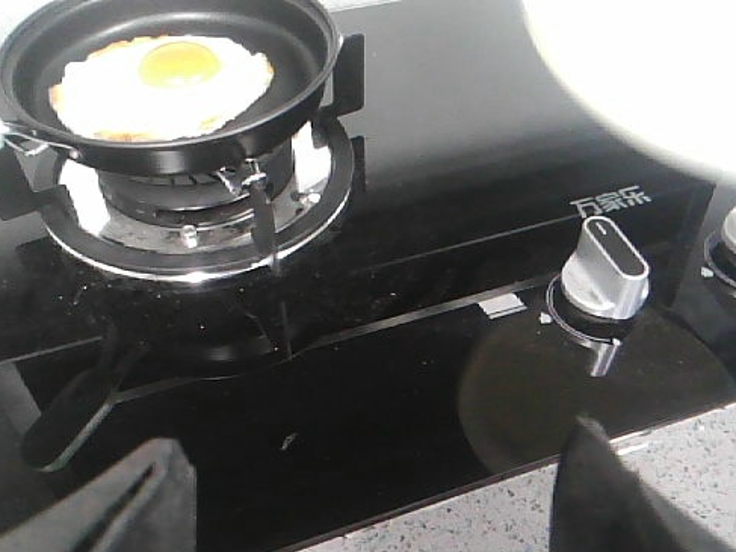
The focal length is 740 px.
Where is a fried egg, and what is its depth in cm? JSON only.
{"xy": [170, 86], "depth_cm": 36.8}
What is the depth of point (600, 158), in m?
0.45
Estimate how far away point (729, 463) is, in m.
0.32
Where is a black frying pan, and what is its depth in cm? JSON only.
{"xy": [293, 31], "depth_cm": 40.5}
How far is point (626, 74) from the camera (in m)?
0.24
